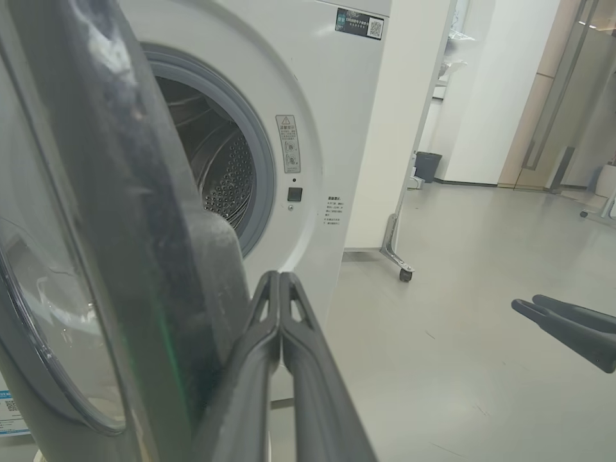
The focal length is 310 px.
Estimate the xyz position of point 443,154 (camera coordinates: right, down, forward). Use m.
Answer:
(1.426, -0.804, 3.552)

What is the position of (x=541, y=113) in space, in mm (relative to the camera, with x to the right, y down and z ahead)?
(2433, -1222, 3536)

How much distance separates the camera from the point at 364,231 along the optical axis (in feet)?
4.453

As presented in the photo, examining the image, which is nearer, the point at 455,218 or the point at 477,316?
the point at 477,316

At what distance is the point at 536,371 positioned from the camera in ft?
3.021

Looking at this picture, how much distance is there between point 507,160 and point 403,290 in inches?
124.26

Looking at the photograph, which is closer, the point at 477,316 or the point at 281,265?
the point at 281,265

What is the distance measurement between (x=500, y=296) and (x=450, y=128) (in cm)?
260.3

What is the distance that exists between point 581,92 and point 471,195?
168.7cm

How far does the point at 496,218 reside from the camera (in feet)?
8.475

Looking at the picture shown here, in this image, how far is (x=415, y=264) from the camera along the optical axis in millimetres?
1501

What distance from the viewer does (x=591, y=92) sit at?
141.93 inches

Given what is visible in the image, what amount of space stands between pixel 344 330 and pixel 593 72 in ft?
14.105

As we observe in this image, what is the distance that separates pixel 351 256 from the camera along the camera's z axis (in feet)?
4.838

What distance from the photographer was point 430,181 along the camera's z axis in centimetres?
368.3

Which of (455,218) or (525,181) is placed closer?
(455,218)

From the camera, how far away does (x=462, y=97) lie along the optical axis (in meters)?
3.311
